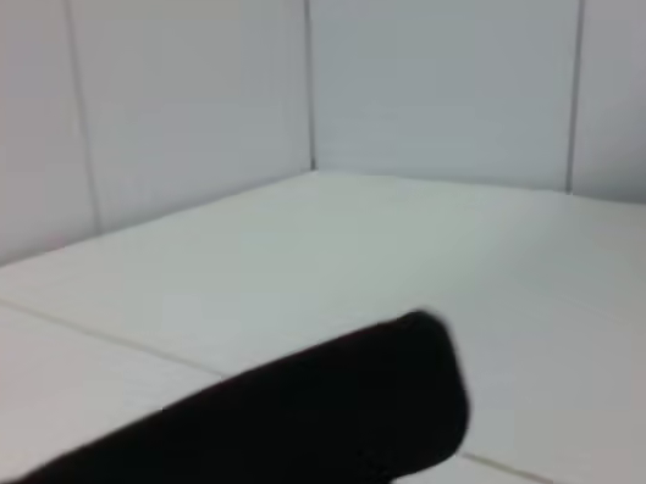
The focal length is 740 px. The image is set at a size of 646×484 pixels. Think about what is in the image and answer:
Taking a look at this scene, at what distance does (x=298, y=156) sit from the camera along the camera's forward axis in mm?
1104

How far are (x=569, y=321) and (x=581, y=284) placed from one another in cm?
8.5

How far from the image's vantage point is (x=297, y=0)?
1037 mm

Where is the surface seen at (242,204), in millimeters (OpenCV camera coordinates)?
(-106, -50, 972)

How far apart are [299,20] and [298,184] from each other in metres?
0.233

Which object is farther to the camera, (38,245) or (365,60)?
(365,60)

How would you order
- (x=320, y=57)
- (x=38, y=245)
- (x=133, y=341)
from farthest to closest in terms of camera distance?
1. (x=320, y=57)
2. (x=38, y=245)
3. (x=133, y=341)

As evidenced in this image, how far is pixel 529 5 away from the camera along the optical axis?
886 millimetres

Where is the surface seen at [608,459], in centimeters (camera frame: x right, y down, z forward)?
(14.7, 11.2, 38.5)

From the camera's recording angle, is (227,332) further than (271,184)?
No

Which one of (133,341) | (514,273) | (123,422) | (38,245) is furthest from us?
(38,245)

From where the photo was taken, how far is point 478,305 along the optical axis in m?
0.597

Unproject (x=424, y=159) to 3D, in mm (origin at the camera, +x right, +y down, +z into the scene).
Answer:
(142, -117, 1037)

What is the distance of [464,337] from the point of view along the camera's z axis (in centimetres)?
54.0

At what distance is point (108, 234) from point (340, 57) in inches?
16.87

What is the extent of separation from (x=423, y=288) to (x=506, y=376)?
0.172 meters

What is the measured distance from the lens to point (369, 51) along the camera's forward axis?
1037 millimetres

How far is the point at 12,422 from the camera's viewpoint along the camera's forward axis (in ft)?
1.491

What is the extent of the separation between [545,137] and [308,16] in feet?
1.255

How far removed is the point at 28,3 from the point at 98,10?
0.261ft

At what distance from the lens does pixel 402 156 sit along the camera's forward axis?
1.056 metres

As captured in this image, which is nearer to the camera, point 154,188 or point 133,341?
point 133,341

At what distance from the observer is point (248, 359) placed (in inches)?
20.55
